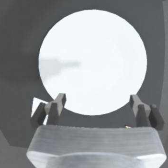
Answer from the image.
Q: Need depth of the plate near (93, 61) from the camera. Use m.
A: That's 0.289 m.
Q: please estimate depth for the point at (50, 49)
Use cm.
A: About 27.1 cm from the camera.
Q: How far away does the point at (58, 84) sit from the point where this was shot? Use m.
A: Estimated at 0.305 m.
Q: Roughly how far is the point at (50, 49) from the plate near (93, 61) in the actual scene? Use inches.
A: That's roughly 4.1 in.
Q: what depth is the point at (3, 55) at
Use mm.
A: 296 mm or so.
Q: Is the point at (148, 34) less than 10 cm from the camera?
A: Nope
